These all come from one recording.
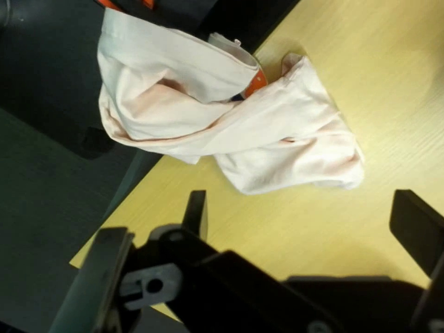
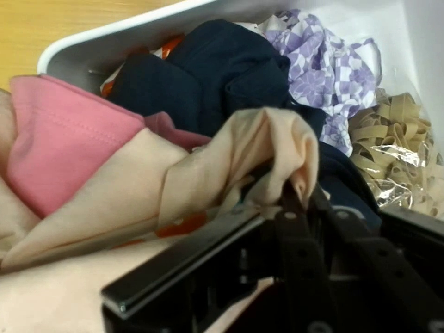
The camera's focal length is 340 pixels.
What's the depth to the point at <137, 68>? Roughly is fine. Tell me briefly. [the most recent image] Looks like 234 millimetres.
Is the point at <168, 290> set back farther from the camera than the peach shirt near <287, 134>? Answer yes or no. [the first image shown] No.
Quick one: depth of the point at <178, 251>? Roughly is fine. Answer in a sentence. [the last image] It's roughly 102 millimetres from the lens.
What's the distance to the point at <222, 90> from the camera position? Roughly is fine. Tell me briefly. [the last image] 246 millimetres from the camera.
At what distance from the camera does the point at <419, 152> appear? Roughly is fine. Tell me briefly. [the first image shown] Approximately 439 millimetres.
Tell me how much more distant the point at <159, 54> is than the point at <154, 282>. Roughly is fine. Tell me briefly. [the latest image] By about 201 millimetres.
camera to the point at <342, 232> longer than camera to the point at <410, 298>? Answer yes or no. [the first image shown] Yes.
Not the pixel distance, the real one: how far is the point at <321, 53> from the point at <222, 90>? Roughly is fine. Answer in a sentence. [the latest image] That's roughly 123 millimetres.
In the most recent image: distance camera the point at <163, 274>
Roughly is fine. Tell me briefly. Roughly 92 millimetres from the viewpoint.
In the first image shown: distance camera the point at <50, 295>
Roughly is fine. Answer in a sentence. It's 1714 millimetres away.
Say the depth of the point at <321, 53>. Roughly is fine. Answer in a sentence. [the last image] The point at <321, 53> sits about 310 millimetres away.
